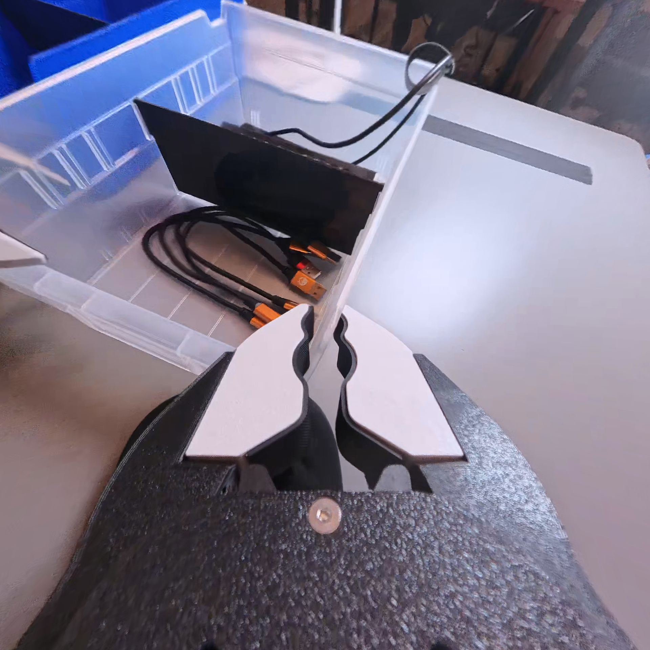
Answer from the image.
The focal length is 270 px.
Between the spot at pixel column 55, row 141 and the spot at pixel column 520, row 413, the nearer to the camera turns out to be the spot at pixel column 55, row 141.
The spot at pixel column 600, row 524 has a depth from the camera of 18 cm.
In this image, the depth of the spot at pixel column 78, row 388 is roughly 18 cm.
